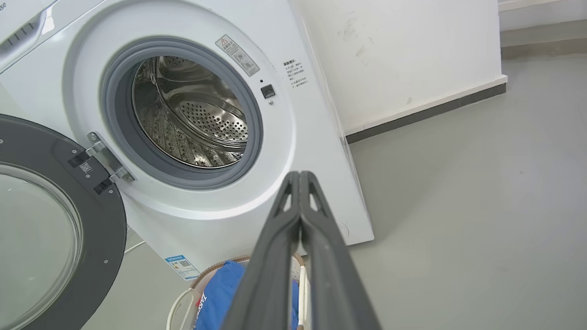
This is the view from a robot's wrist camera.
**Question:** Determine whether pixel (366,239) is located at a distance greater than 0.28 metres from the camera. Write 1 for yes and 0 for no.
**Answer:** 1

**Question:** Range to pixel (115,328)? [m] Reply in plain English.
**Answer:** About 0.825 metres.

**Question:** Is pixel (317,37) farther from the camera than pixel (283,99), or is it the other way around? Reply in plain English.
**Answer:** Pixel (317,37) is further away.

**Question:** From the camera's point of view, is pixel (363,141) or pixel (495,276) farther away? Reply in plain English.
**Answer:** Pixel (363,141) is farther.

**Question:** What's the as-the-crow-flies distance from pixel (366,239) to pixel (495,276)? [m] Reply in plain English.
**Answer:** Around 0.279 metres.

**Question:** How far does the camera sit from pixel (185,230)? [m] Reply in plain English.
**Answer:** I'd say 0.682 metres.

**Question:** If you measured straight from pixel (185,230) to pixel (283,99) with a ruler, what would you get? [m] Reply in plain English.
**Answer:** ~0.450 metres

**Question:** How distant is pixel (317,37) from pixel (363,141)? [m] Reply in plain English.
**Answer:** Estimated: 0.486 metres.

